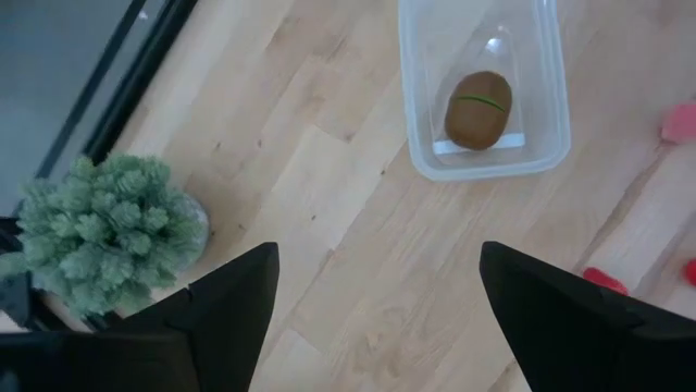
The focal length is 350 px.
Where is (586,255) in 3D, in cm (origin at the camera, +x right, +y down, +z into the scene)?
(20.5, 4.9, 30.3)

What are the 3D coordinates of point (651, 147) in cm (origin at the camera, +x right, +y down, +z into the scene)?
(25.8, -4.4, 29.8)

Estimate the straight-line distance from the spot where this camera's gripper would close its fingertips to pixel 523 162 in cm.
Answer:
22.9

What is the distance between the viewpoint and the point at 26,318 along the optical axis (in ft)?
1.38

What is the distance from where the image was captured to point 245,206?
0.38 metres

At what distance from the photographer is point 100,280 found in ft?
0.90

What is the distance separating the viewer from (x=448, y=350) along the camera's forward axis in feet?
1.06

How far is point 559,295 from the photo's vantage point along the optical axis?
0.235 feet

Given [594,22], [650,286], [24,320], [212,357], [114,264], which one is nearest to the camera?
[212,357]

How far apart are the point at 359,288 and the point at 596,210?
22.4 centimetres

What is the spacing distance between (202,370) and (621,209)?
352 mm

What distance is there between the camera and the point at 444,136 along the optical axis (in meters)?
0.34

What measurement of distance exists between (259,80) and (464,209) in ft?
0.85

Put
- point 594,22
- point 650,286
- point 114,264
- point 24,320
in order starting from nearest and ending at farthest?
point 114,264
point 650,286
point 594,22
point 24,320

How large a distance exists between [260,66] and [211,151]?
10.9 cm

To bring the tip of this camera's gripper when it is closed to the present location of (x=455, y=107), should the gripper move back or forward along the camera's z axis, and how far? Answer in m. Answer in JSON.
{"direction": "forward", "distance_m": 0.186}

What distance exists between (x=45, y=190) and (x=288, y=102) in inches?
8.93

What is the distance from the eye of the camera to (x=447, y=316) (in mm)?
326

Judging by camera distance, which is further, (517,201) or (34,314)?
(34,314)

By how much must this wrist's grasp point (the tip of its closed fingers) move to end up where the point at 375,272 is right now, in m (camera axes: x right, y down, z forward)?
(0.014, 0.052, 0.234)

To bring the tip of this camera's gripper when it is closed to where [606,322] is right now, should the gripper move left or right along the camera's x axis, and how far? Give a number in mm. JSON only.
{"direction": "right", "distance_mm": 34}

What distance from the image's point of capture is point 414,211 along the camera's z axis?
339 mm

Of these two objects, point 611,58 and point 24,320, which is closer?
point 611,58

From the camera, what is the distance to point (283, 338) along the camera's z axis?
360 millimetres

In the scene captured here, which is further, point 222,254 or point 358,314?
point 222,254

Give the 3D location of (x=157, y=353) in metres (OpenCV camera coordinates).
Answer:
(-0.028, 0.023, 0.051)

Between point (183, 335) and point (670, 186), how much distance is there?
381 millimetres
